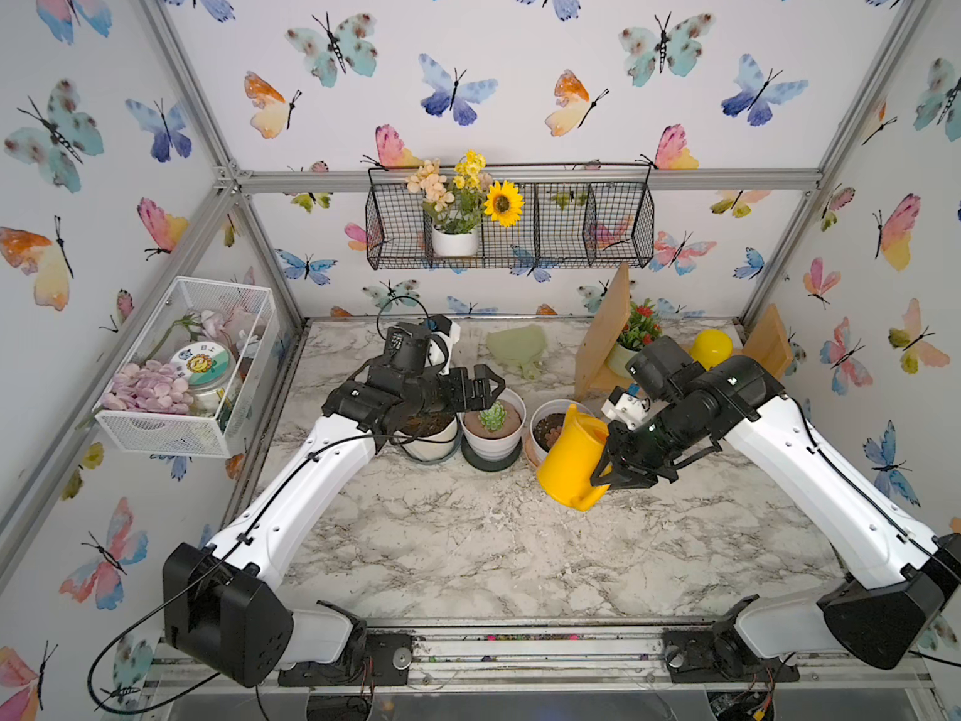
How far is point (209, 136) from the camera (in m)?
0.868
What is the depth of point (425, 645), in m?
0.766
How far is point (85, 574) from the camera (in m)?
0.650
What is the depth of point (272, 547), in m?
0.425
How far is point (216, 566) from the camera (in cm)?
42.3
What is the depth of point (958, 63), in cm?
68.8
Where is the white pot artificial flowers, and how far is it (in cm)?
(457, 194), 86.4 cm
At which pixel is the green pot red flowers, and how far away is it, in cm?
(643, 325), 95.8 cm
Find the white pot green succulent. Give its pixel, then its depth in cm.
(495, 433), 92.1 cm
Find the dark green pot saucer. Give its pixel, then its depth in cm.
(483, 464), 95.9 cm
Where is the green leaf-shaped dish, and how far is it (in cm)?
(523, 346), 118.9 cm
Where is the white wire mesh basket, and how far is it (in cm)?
(191, 387), 64.3 cm
